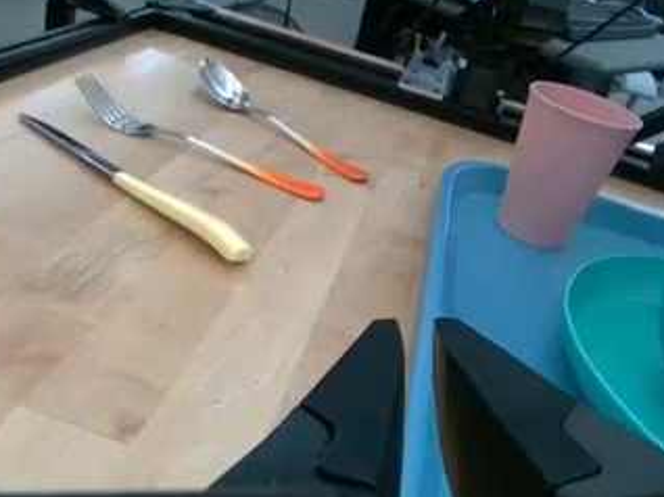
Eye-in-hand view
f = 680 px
Prompt: Would it be wrong to say the pink cup is in the left half of the picture?
Response: yes

Prompt: Is there more horizontal room between the pink cup and the left edge of the photo than between it and the right edge?
Response: yes

